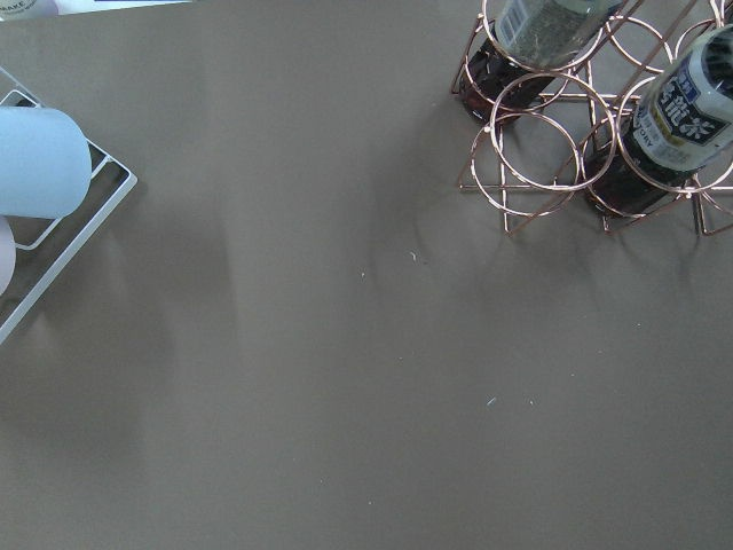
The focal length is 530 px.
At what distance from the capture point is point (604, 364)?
1.468 ft

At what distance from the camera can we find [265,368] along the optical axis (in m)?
0.433

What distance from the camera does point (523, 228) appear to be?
46.5 cm

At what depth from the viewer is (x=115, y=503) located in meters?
0.411

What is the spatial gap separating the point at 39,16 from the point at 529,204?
512 mm

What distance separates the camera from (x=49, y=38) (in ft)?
1.547

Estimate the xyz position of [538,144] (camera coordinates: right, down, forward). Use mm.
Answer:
(154, -119, 478)

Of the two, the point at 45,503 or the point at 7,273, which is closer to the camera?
the point at 7,273

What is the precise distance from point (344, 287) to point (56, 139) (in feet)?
0.755

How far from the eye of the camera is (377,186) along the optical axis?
463mm

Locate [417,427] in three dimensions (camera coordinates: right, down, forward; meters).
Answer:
(0.041, 0.121, 0.432)

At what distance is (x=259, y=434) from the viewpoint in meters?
0.424

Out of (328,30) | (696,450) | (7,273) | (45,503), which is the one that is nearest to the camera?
(7,273)

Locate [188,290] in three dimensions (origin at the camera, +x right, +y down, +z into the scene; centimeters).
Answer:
(-14.8, 1.0, 44.1)

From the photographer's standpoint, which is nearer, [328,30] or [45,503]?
[45,503]

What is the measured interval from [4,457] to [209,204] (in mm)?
254

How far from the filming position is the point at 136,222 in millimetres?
448

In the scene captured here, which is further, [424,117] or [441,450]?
[424,117]

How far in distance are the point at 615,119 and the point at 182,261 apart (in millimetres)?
346

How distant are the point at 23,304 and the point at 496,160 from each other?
1.352 feet

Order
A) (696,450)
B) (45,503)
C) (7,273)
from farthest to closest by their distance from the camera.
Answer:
(696,450) > (45,503) > (7,273)

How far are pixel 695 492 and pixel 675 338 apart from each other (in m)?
0.125

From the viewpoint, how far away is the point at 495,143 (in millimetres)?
351
